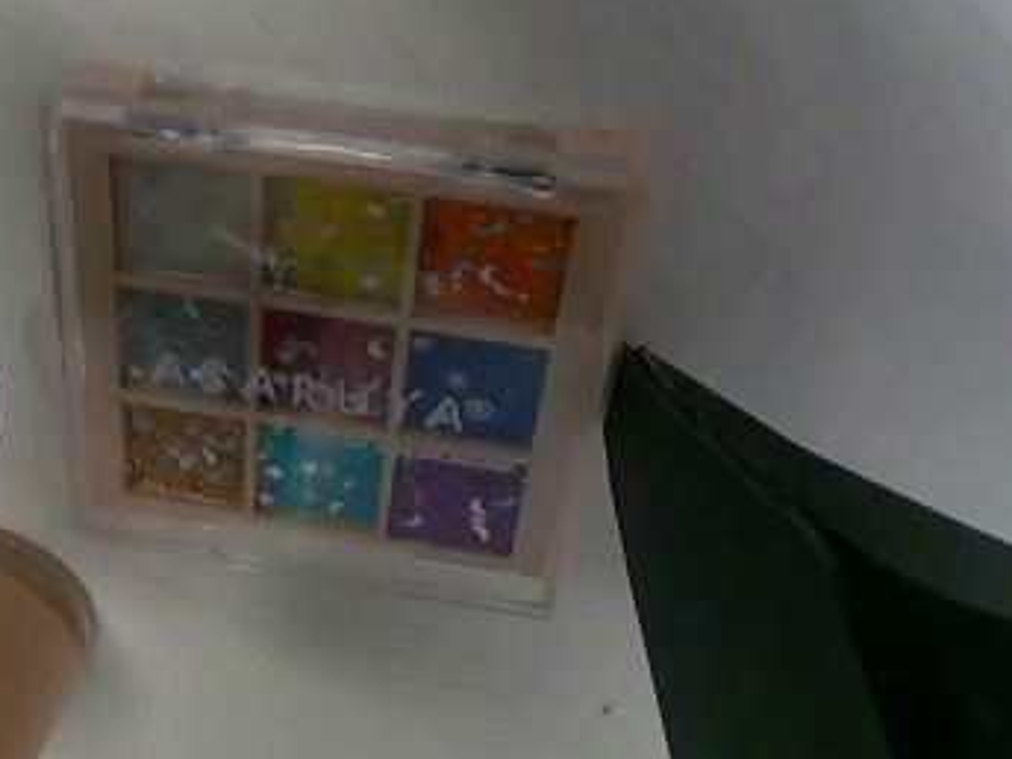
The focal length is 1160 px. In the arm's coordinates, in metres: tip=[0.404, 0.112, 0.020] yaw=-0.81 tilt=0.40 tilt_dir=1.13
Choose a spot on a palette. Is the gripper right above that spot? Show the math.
Palette: at (339, 313)
Going straight down, the gripper lands at: (305, 341)
Offset right in the image ≈ 0.005 m
Offset up in the image ≈ 0.005 m
Image right, in the arm's axes = (cos(yaw), sin(yaw)) = (cos(-0.81), sin(-0.81)) = (0.689, -0.724)
Image up, in the arm's axes = (-sin(yaw), cos(yaw)) = (0.724, 0.689)
Move = offset right × image right + offset up × image up = 0.005 × (0.689, -0.724) + 0.005 × (0.724, 0.689) = (0.007, 0.000) m
Goal = tip + move = (0.404, 0.112) + (0.007, 0.000) = (0.411, 0.112) m
Distance to move = √(0.007² + 0.000²) = 0.007 m
Lined up (within 0.02 m)? 0.007 < 0.02, so yes
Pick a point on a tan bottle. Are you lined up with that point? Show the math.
Tan bottle: at (22, 622)
Going straight down, the gripper lands at: (305, 341)
Offset right in the image ≈ -0.044 m
Offset up in the image ≈ -0.052 m
Image right, in the arm's axes = (cos(yaw), sin(yaw)) = (cos(-0.81), sin(-0.81)) = (0.689, -0.724)
Image up, in the arm's axes = (-sin(yaw), cos(yaw)) = (0.724, 0.689)
Move = offset right × image right + offset up × image up = -0.044 × (0.689, -0.724) + (-0.052) × (0.724, 0.689) = (-0.068, -0.004) m
Goal = tip + move = (0.404, 0.112) + (-0.068, -0.004) = (0.336, 0.108) m
Distance to move = √((-0.068)² + (-0.004)²) = 0.068 m
Lined up (within 0.02 m)? 0.068 ≥ 0.02, so no
